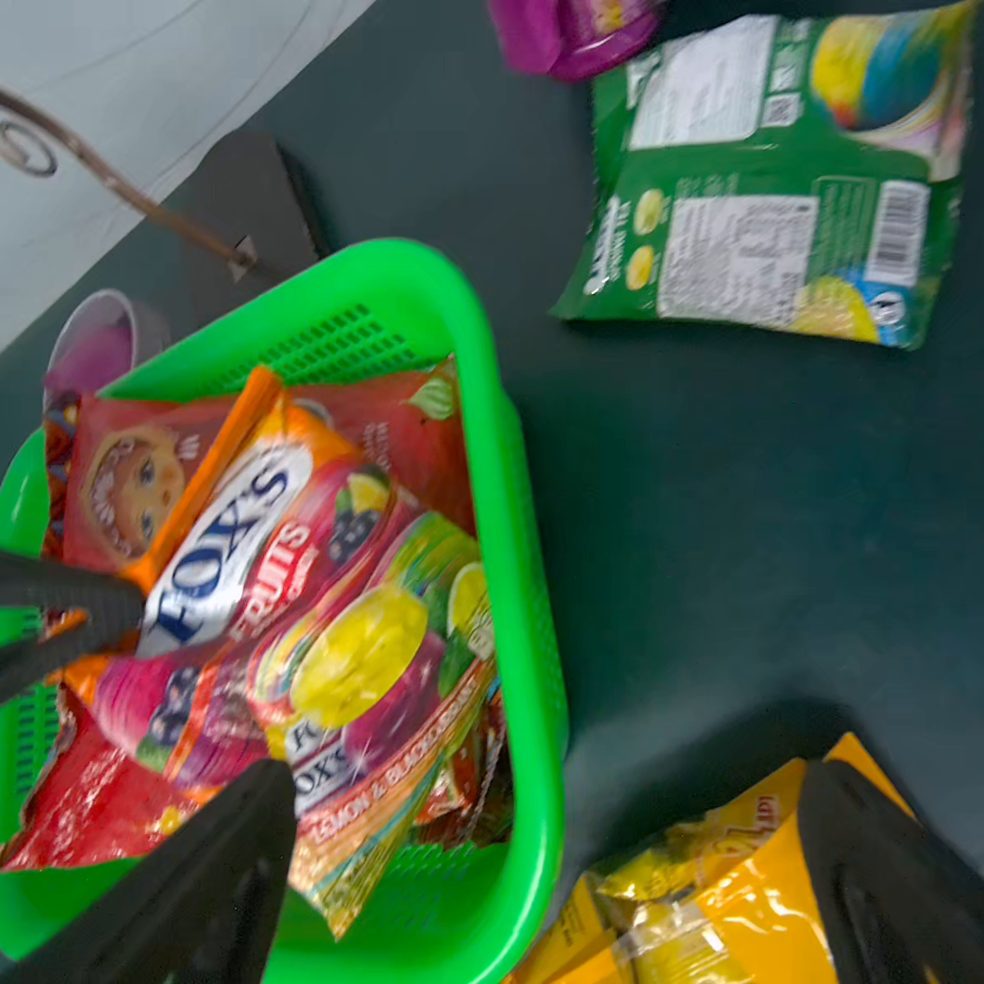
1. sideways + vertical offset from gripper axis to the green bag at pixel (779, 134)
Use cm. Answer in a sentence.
The sideways and vertical offset from the gripper's axis to the green bag at pixel (779, 134) is 10.3 centimeters to the right and 10.6 centimeters up.
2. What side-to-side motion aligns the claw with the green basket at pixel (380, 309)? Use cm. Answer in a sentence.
With respect to the gripper tips, the lateral displacement of the green basket at pixel (380, 309) is 7.3 centimeters to the left.
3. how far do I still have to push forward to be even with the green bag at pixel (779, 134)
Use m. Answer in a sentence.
In the pointing direction, the distance still to close between the jaws and the green bag at pixel (779, 134) is 0.211 meters.
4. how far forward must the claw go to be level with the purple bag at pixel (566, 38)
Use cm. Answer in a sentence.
Only counting the approach direction, the purple bag at pixel (566, 38) is forward of the fingertip plane by 29.0 centimeters.
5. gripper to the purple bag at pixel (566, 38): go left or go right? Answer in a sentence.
With the gripper as reference, the purple bag at pixel (566, 38) sits to the right.
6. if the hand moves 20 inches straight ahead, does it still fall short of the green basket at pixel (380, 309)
Nope.
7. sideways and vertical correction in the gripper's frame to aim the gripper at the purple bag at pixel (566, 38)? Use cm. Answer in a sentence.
To center the purple bag at pixel (566, 38) on the tool axis, the gripper moves 1.4 centimeters to the right and 15.2 centimeters up.
